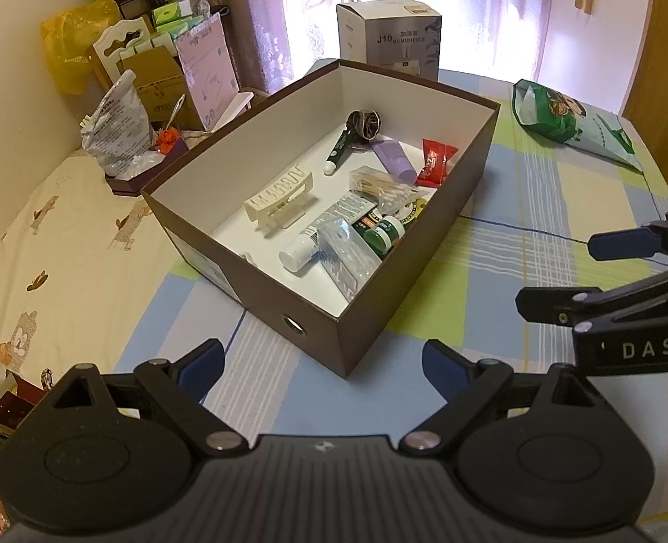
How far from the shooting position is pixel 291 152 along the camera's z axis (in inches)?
17.94

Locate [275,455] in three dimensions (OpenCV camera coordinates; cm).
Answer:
(-1.1, 3.5, 5.6)

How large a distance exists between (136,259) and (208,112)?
66.9 cm

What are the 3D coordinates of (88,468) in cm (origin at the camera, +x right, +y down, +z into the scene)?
(-4.5, 3.7, 4.2)

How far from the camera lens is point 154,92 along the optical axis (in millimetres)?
948

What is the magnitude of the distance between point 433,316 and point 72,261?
0.985 meters

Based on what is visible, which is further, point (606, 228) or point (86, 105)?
point (86, 105)

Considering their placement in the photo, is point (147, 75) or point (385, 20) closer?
point (385, 20)

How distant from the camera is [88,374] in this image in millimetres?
75

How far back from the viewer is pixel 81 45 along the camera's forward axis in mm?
817

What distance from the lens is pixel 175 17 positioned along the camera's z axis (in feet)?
3.168

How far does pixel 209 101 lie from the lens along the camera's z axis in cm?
110.7

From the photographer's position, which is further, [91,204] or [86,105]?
[86,105]

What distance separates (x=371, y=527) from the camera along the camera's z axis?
0.040 meters

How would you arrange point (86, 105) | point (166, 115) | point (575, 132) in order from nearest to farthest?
point (575, 132)
point (166, 115)
point (86, 105)

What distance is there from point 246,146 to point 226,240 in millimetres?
117

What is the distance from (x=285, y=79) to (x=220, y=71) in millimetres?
511

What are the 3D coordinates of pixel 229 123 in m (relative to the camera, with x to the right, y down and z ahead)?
(-0.117, -0.166, 0.343)

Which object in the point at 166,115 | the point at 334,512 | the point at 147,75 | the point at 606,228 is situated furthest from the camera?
the point at 166,115

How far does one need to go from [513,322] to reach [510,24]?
1.439 m

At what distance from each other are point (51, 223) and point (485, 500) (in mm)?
1365

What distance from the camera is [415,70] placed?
0.467 m

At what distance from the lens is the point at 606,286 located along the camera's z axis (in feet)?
1.040
